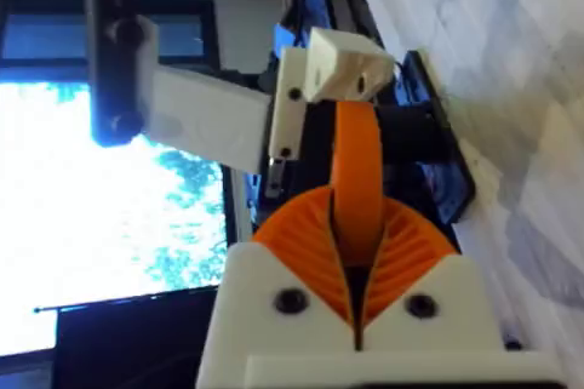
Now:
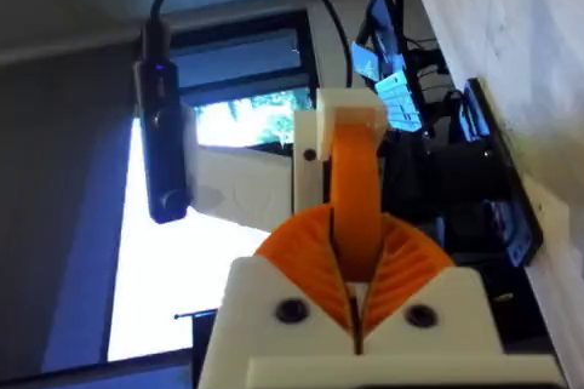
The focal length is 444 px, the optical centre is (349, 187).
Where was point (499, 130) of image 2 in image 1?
[438, 96]
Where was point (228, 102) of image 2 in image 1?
hidden
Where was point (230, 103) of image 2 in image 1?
hidden
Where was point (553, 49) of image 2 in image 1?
[508, 10]
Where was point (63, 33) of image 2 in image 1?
out of view
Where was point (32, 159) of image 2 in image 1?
out of view
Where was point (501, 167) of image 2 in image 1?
[439, 130]
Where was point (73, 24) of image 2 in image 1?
out of view
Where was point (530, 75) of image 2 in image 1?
[479, 39]
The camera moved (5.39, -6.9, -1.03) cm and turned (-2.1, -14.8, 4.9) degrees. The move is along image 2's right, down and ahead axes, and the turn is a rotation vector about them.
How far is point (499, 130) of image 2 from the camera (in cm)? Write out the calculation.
In image 1: (438, 96)
Lens distortion: small
Without the rotation = (438, 96) rotated by (2.1, 14.8, -4.9) degrees = (558, 57)
Shift in y = 57 − 130 = -73 px
Pixels from centre = 57 − 187 = -130 px
Depth = (focal length × move down − pixels from centre × move ahead) / shift = (444 × (-6.9) − (-130) × (-1.03)) / (-73) = (-3063.6 − 133.9) / (-73) = -3197.5 / (-73) = 43.8 cm
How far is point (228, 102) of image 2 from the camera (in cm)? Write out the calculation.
In image 1: hidden, so can't triangulate
Depth by eye ≈ 249.0 cm
